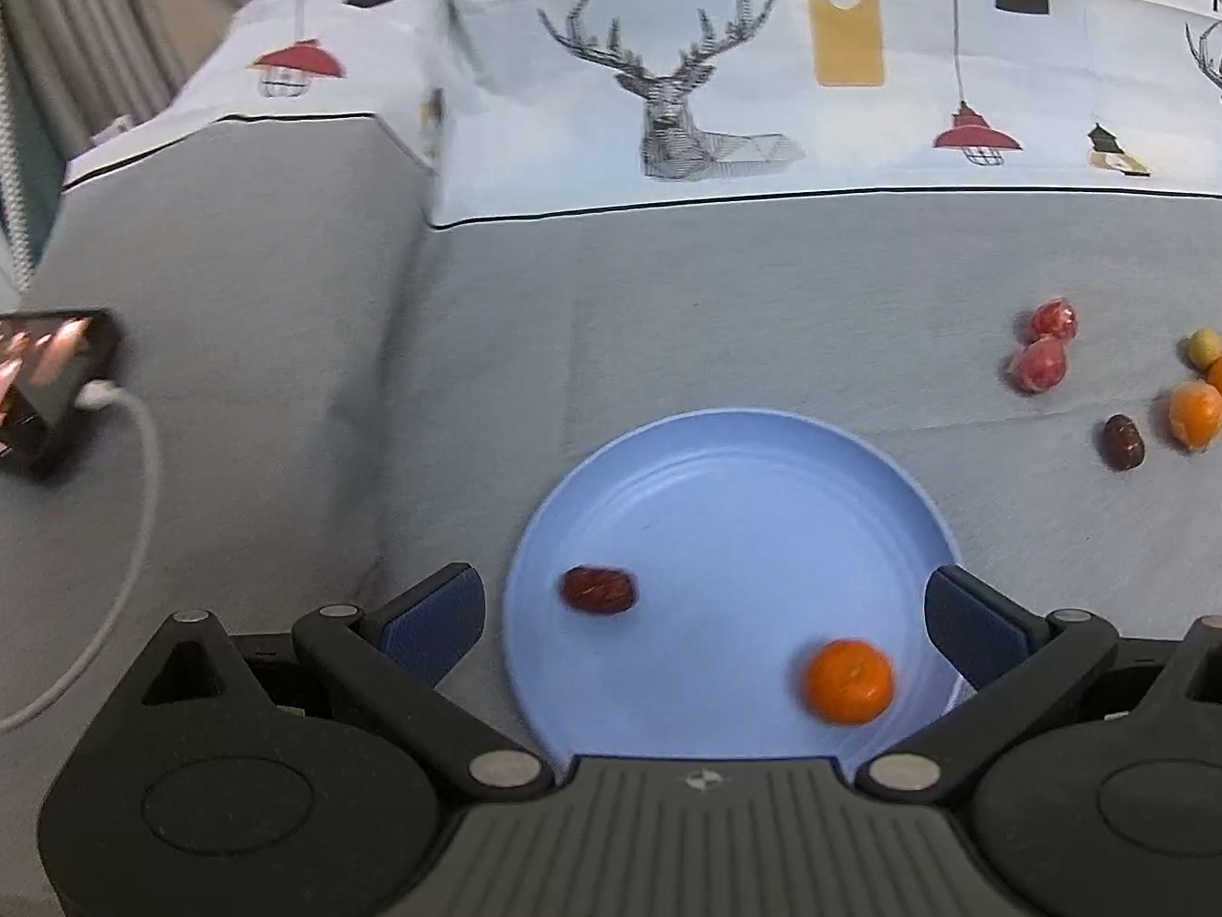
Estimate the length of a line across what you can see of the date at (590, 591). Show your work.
Real span ≈ 3.5 cm
Opposite edges: (558, 591), (637, 591)
Span in pixels = 637 - 558 = 79 px
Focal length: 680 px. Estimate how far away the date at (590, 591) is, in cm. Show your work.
Distance from the camera = focal length * real span / span in pixels = 680 * 3.5 / 79 = 30.1 cm
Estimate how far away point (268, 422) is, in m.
0.230
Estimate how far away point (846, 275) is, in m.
0.416
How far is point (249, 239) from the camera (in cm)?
26.2
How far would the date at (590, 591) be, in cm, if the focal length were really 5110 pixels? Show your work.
Distance from the camera = focal length * real span / span in pixels = 5110 * 3.5 / 79 = 226.4 cm
